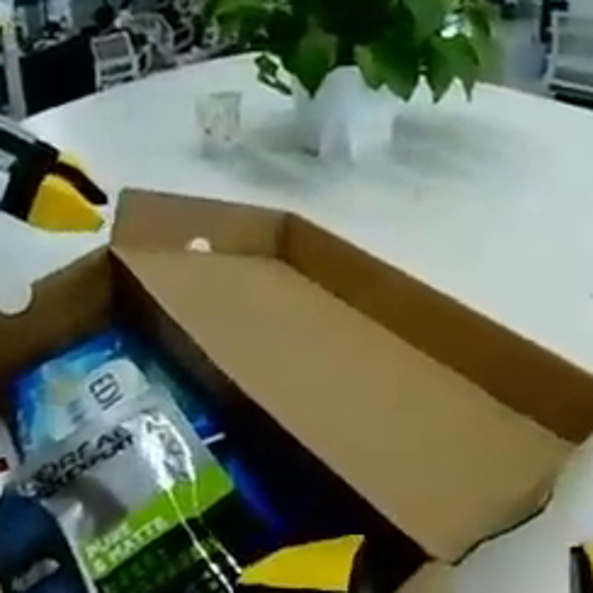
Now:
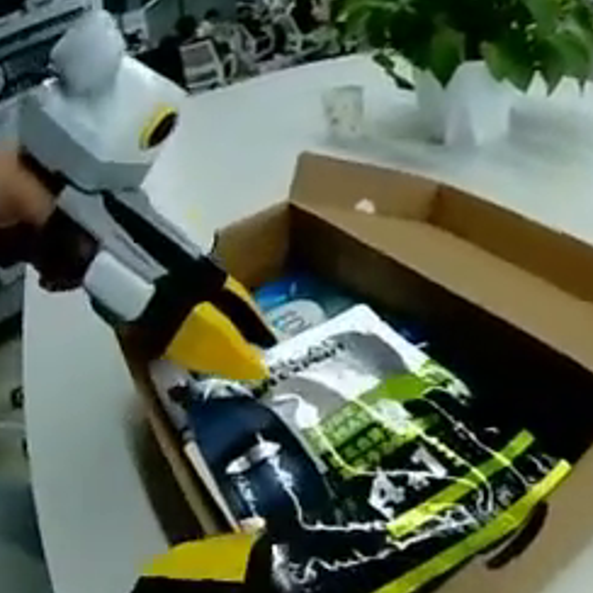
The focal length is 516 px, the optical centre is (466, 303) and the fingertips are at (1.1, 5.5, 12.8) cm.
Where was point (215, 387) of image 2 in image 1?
[9, 482]
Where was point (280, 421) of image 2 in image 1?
[61, 533]
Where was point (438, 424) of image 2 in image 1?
[213, 554]
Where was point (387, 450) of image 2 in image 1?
[159, 582]
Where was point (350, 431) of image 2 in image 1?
[125, 553]
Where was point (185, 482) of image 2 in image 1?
out of view
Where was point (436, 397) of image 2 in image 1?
[212, 519]
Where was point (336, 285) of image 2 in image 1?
[155, 347]
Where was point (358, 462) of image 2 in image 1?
out of view
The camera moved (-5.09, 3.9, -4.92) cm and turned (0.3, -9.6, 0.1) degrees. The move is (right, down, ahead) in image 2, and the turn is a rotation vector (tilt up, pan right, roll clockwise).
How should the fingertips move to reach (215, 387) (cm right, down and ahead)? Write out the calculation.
In image 1: (9, 482)
Lens distortion: too large to triangulate
Estimated depth ~ 23.2 cm
Right of the camera ~ -12.5 cm
Down from the camera ~ 4.2 cm
From the fingertips = (right, down, depth) - fingertips = (-12.5, 4.2, 23.2) - (1.1, 5.5, 12.8) = (-13.6, -1.3, 10.4) cm
Would closing now pinch that exact spot? no
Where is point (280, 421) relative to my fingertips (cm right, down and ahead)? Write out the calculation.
In image 1: (61, 533)
Lens distortion: too large to triangulate
Estimated depth ~ 21.3 cm
Right of the camera ~ -8.2 cm
Down from the camera ~ 5.2 cm
From the fingertips = (right, down, depth) - fingertips = (-8.2, 5.2, 21.3) - (1.1, 5.5, 12.8) = (-9.3, -0.3, 8.5) cm
Would closing now pinch that exact spot? no
